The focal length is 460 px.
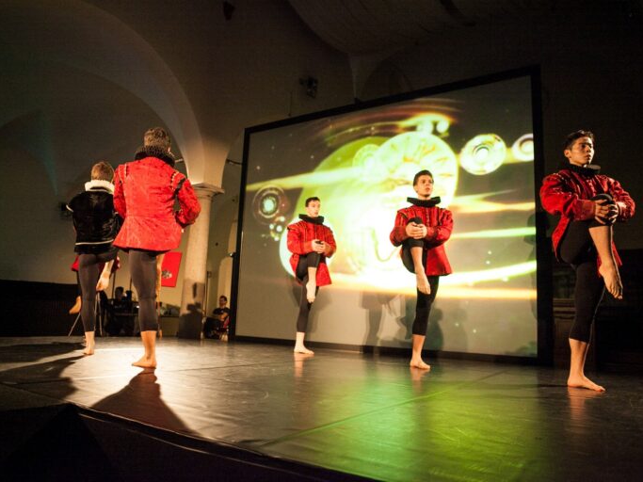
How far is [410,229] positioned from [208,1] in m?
6.06

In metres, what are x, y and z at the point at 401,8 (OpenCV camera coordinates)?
(1.50, -4.36, 8.70)

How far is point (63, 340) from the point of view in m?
4.83

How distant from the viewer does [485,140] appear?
4.95 meters

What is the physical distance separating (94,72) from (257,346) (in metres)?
5.34

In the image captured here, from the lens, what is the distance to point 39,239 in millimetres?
10642

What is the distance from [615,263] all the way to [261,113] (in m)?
6.96

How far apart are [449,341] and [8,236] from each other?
9.81m

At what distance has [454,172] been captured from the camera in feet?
16.5

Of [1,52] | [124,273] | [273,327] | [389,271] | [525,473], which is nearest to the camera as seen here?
[525,473]

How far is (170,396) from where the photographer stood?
1.77 m

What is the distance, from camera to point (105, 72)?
23.9 feet

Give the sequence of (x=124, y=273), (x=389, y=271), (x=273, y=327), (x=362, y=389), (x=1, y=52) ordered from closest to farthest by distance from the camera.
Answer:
(x=362, y=389)
(x=389, y=271)
(x=273, y=327)
(x=1, y=52)
(x=124, y=273)

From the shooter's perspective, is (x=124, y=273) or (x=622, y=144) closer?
(x=622, y=144)

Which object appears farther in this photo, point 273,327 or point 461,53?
point 461,53

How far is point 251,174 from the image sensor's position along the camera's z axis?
6.82m

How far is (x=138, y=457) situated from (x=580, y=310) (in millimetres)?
2322

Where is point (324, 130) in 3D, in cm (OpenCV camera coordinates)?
(4, -148, 617)

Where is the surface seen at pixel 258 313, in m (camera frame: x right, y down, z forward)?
(-0.87, 1.00, 6.32)

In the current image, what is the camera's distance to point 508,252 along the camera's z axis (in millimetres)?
4623

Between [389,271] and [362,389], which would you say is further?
[389,271]

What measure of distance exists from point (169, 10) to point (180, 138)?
1934 millimetres

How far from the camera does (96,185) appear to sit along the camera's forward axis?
11.3 feet
